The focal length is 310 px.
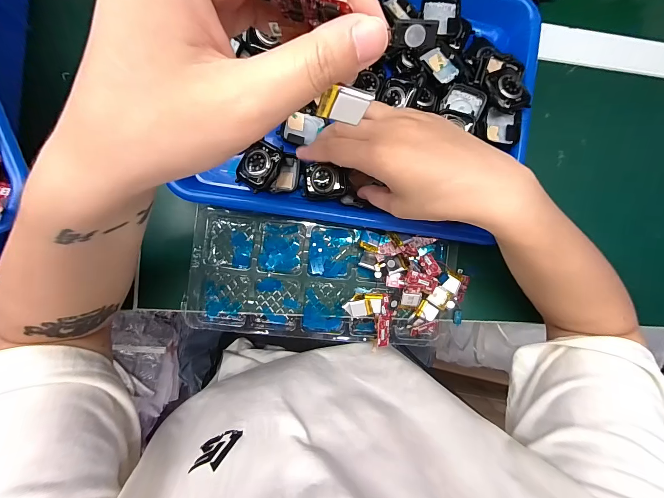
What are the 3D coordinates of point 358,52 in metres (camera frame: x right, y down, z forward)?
(0.009, -0.067, 0.106)

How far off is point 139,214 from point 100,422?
15.0cm

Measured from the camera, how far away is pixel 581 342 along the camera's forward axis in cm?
26.2

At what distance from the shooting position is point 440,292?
315mm

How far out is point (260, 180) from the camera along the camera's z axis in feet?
0.909

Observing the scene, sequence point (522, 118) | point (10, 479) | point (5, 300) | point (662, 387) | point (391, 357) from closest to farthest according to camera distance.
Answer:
point (10, 479) < point (5, 300) < point (662, 387) < point (522, 118) < point (391, 357)

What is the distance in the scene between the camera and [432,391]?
301 mm

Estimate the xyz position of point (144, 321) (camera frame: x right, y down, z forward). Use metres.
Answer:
(-0.487, 0.187, 0.808)

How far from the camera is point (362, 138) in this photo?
22.3 centimetres

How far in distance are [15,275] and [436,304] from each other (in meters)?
0.320

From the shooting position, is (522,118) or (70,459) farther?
(522,118)

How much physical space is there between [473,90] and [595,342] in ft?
0.803

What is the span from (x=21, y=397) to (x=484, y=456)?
1.012ft

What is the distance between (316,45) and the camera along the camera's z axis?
0.099 metres

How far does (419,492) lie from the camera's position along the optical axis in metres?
0.209

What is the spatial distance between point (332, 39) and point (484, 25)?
12.66 inches

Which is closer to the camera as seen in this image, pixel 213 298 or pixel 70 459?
pixel 70 459

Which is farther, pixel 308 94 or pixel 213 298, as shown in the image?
pixel 213 298

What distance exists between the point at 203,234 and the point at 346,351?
0.212 m

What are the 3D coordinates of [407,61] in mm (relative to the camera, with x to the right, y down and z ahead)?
(73, -181, 301)

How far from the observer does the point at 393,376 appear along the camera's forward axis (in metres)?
0.333

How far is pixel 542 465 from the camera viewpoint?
0.706 feet

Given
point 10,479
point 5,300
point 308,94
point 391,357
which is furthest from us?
point 391,357
